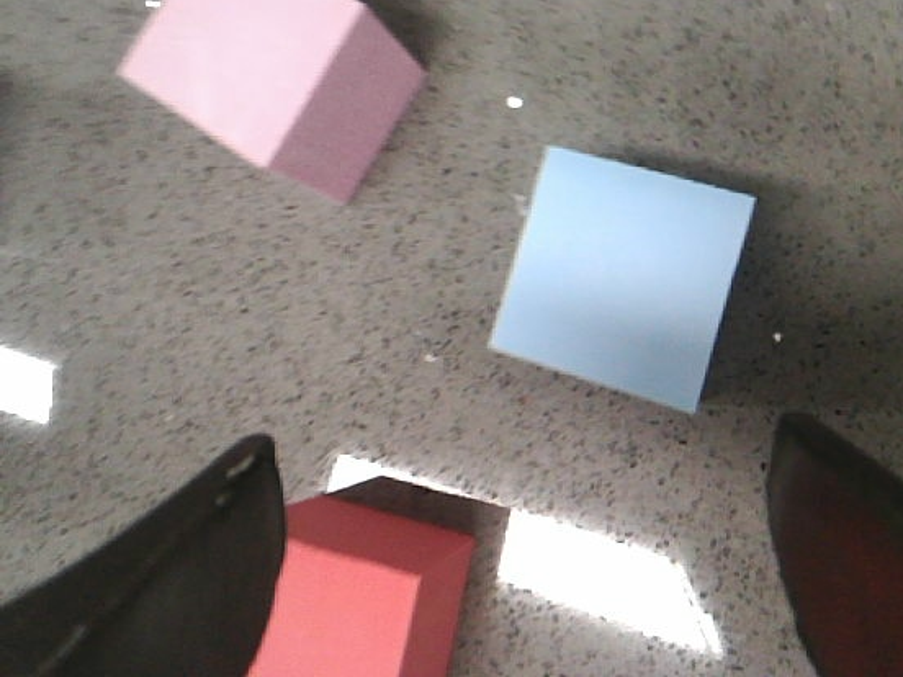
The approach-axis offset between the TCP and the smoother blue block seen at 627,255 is 4.2 in.
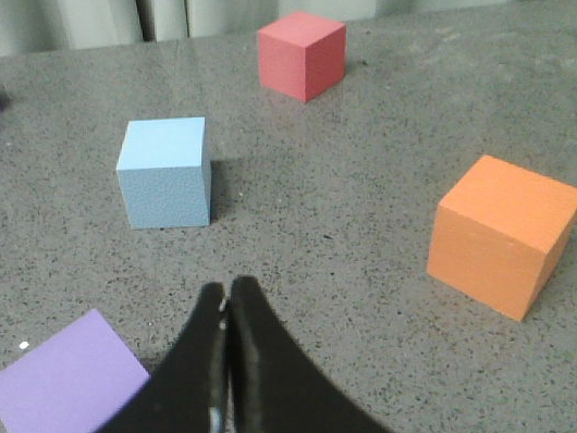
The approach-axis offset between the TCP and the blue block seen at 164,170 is 9.9 in.
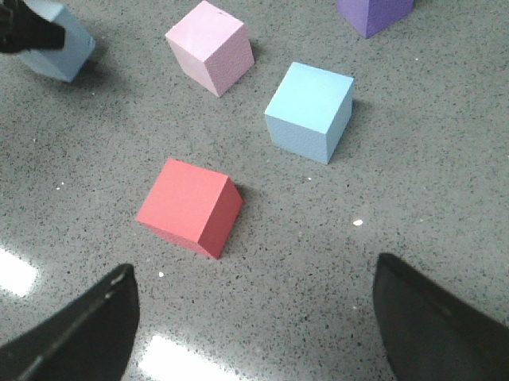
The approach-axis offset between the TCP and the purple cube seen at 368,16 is 13.4 in.
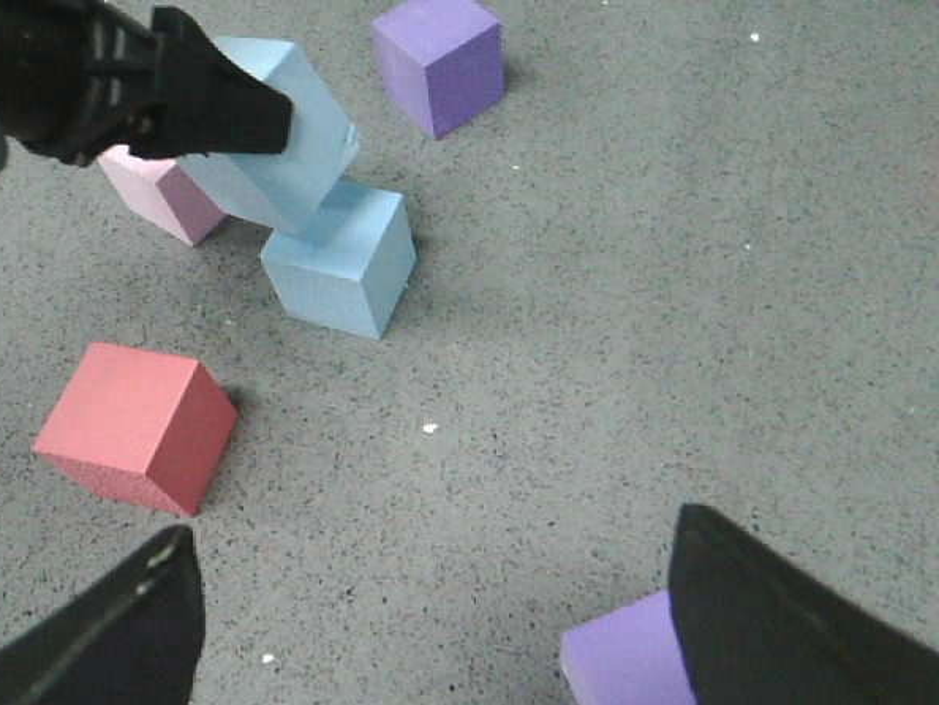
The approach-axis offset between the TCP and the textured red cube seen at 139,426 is 9.2 in.
